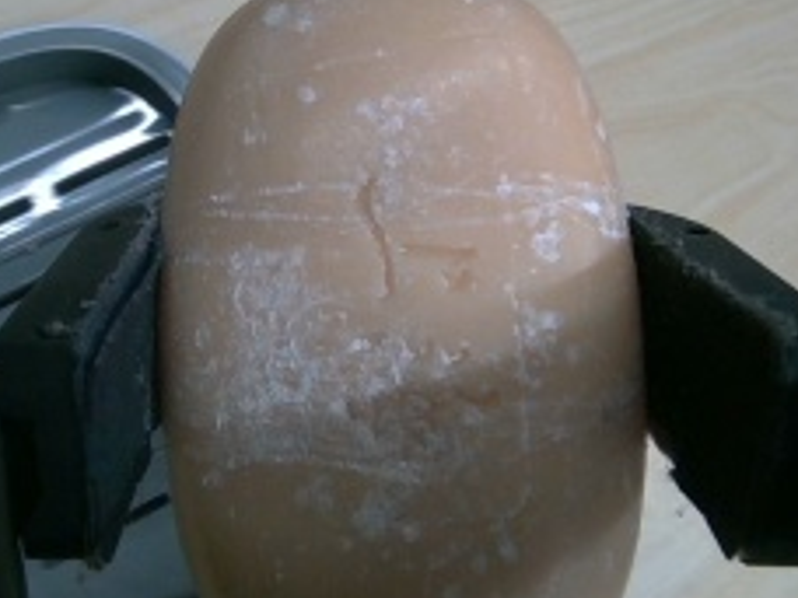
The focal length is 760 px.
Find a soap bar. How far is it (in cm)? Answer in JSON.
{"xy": [404, 393], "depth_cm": 7.3}
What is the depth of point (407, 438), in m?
0.073
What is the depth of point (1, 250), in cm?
17.8
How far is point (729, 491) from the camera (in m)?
0.073
